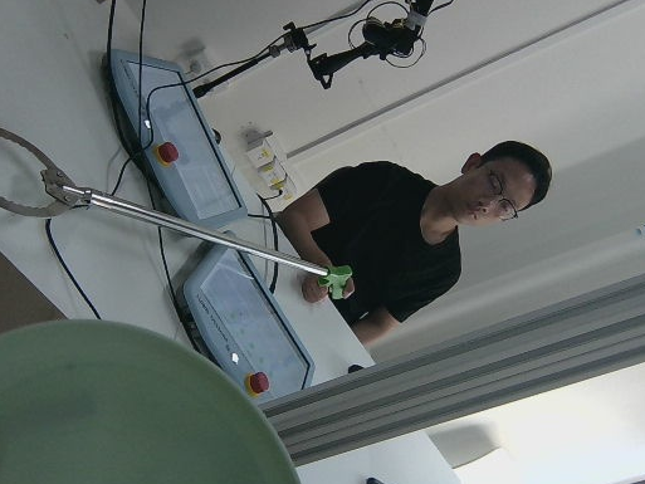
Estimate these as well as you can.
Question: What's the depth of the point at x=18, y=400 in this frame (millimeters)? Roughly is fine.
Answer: Approx. 228 millimeters

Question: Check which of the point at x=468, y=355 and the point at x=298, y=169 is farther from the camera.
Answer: The point at x=298, y=169

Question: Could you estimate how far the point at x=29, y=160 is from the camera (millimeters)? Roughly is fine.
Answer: Approx. 641 millimeters

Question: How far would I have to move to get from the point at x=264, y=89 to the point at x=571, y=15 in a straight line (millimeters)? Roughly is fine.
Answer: Approx. 1145 millimeters

